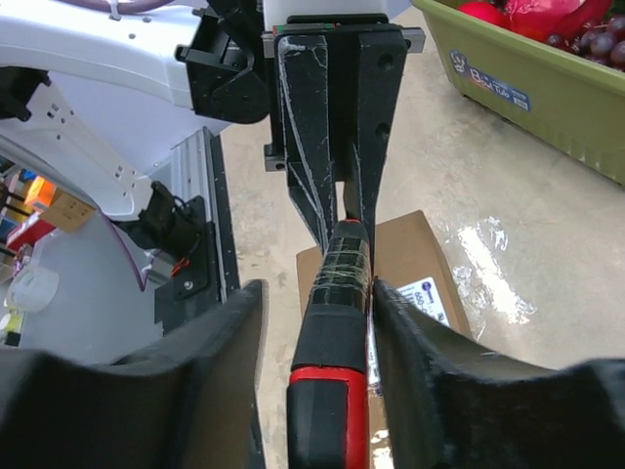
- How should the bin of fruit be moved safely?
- Hold it firmly by its rim on opposite sides and keep it level so nothing rolls out.
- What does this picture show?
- A white robot arm with black gripper jaws is at the tip of a long dark object, above a floor with a flat piece of cardboard and a green bin of fruit.
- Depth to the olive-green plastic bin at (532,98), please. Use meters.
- 0.378 m
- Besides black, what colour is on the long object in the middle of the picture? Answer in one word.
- Red
